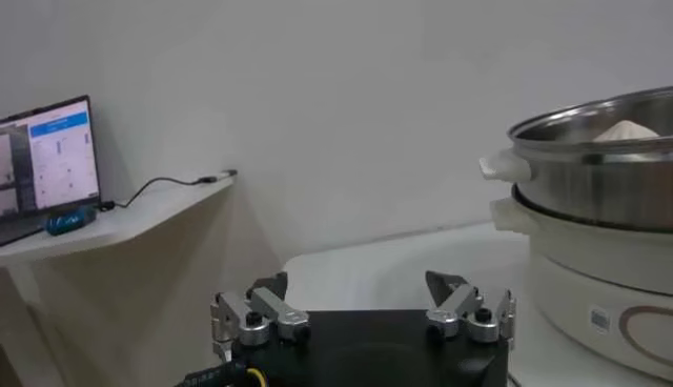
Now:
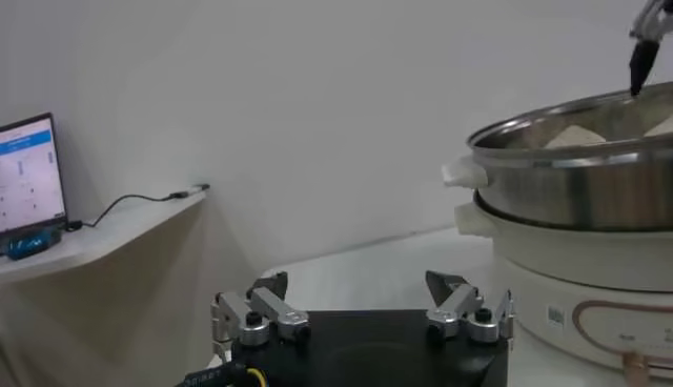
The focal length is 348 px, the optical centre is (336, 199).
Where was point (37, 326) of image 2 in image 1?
[71, 300]
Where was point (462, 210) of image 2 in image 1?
[498, 205]
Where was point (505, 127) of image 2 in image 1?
[550, 120]
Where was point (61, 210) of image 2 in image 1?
[95, 190]
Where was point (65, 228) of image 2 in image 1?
[99, 208]
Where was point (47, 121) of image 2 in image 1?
[84, 103]
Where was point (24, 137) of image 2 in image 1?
[62, 118]
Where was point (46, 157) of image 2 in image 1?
[83, 138]
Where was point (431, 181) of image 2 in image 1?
[462, 175]
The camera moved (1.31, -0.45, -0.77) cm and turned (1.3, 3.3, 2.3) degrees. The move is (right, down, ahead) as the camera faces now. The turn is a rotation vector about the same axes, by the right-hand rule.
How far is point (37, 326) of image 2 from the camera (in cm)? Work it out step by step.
Match in image 1: (71, 300)
Lens distortion: small
With the camera's turn undone = (71, 300) rotated by (-1.3, -3.3, -2.3) degrees = (40, 325)
Shift in x = 40 - 37 = 3 px, too small to triangulate
Depth by eye ≈ 93.3 cm
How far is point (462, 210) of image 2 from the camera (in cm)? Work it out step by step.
Match in image 1: (498, 205)
Lens distortion: small
With the camera's turn undone = (498, 205) rotated by (-1.3, -3.3, -2.3) degrees = (475, 207)
Shift in x = 475 - 462 = 13 px
Pixels from centre = 475 - 336 = 139 px
Depth = (focal length × move right - pixels from centre × move ahead) / shift = (348 × 1.31 - 139 × (-0.77)) / 13 = (455.88 - (-107.03)) / 13 = 562.91 / 13 = 43.3 cm
